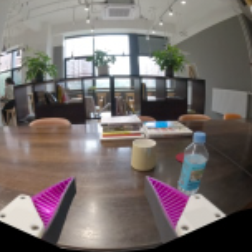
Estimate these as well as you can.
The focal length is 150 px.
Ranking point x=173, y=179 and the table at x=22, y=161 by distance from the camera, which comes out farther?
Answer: The table at x=22, y=161
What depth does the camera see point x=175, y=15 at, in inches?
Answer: 169 in
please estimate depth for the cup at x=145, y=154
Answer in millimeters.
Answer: 465 mm
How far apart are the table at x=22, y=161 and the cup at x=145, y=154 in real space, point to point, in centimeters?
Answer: 50 cm
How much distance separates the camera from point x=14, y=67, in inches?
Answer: 207 in
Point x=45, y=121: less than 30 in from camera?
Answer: No
